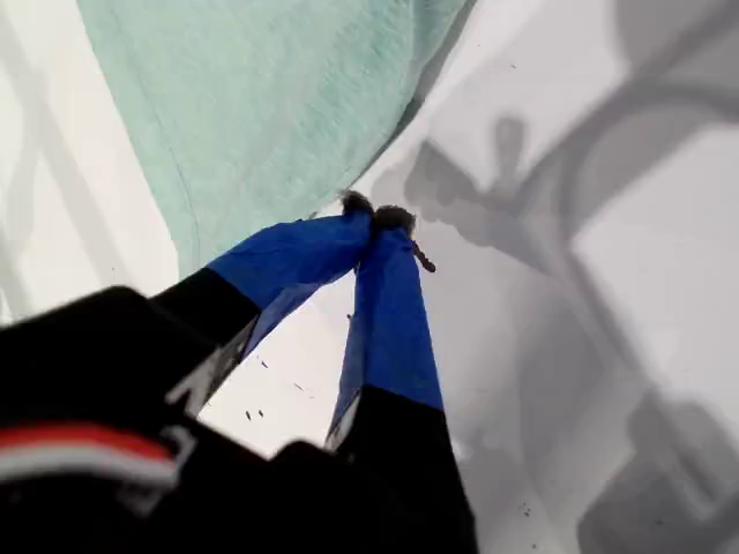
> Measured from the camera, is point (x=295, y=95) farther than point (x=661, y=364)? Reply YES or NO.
YES
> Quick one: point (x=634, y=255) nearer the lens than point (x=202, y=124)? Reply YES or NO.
YES
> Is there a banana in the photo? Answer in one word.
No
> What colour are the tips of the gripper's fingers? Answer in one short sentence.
The fingertips are blue.
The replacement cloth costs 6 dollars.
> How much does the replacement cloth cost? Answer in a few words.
6 dollars
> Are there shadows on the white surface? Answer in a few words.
Yes, there are shadows.
